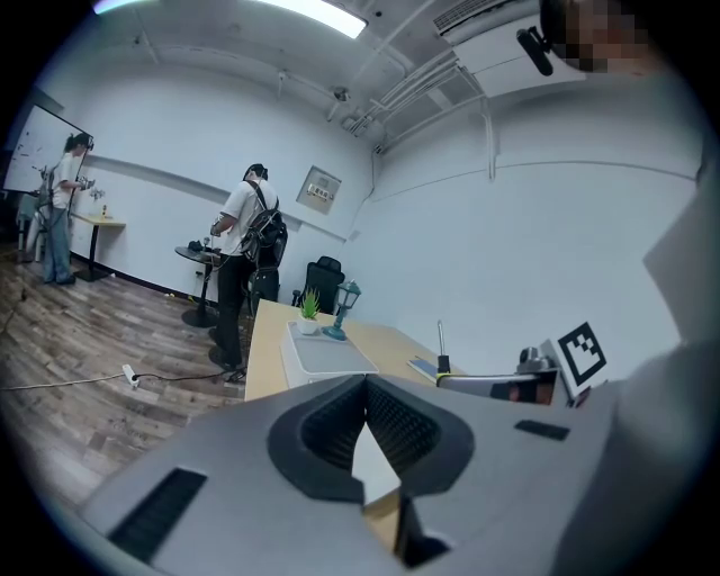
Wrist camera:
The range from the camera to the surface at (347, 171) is 2.12 m.
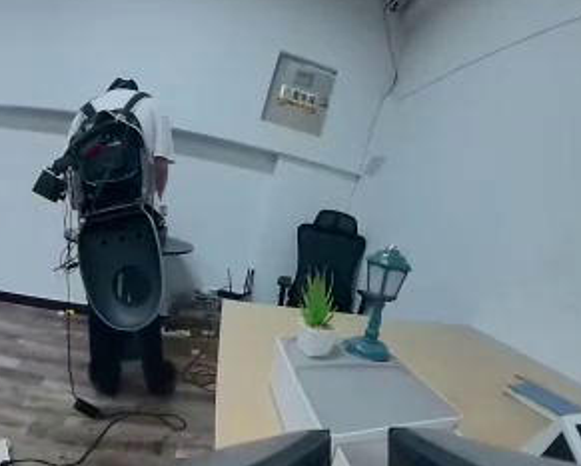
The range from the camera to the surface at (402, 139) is 1.99 m.
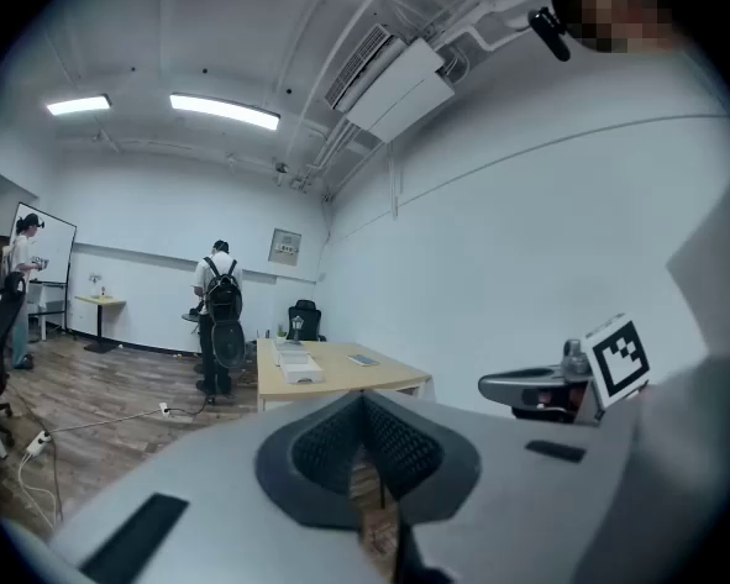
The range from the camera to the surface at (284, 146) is 2.16 m.
